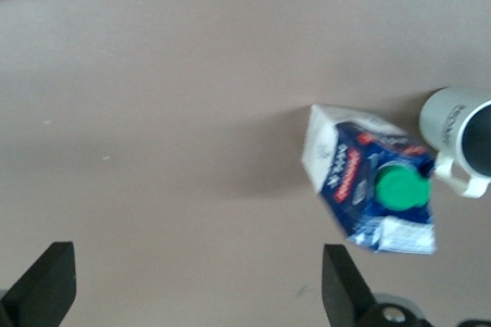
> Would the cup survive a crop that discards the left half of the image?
Yes
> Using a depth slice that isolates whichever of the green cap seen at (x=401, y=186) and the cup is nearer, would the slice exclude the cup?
Yes
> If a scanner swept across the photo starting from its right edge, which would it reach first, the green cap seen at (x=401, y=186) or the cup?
The cup
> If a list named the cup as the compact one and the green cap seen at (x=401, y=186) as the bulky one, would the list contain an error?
Yes
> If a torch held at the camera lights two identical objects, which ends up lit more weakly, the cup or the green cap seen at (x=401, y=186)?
The cup
